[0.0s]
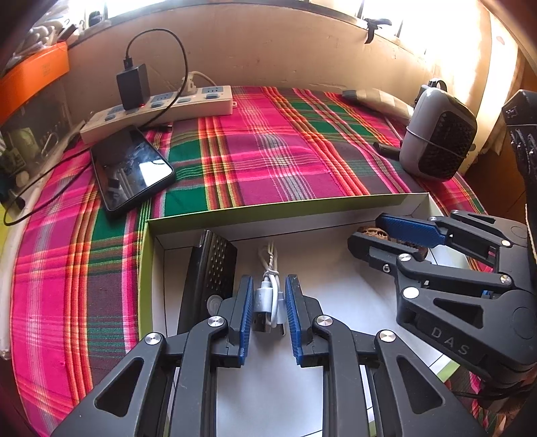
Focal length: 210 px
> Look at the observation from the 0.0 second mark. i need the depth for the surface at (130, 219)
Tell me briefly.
Roughly 0.148 m from the viewpoint.
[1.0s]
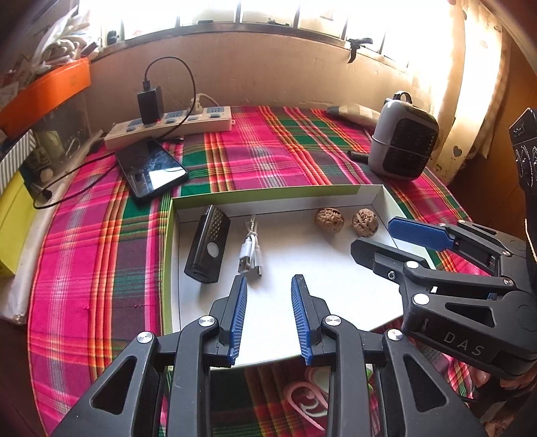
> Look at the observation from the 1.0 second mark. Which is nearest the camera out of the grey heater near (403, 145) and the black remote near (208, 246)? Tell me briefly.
The closer one is the black remote.
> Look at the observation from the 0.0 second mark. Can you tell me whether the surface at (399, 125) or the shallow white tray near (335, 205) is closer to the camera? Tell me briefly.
The shallow white tray near (335, 205) is nearer.
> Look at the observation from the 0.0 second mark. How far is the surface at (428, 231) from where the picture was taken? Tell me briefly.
It's about 0.113 m away.
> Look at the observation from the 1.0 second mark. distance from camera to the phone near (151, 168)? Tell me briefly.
Somewhere near 0.243 m.
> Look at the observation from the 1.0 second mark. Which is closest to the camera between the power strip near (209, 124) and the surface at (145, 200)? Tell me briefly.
The surface at (145, 200) is in front.
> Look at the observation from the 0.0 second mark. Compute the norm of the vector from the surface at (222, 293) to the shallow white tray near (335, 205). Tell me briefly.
Just about 0.095 m.
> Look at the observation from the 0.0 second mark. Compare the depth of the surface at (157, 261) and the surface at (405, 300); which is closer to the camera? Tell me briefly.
The surface at (405, 300) is in front.
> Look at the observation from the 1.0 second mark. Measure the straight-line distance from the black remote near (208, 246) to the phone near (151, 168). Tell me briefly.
The distance is about 0.168 m.
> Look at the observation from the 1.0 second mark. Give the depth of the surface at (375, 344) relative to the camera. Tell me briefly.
Roughly 0.065 m from the viewpoint.
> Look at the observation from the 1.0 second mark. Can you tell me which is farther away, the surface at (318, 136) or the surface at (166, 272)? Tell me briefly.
The farther one is the surface at (318, 136).
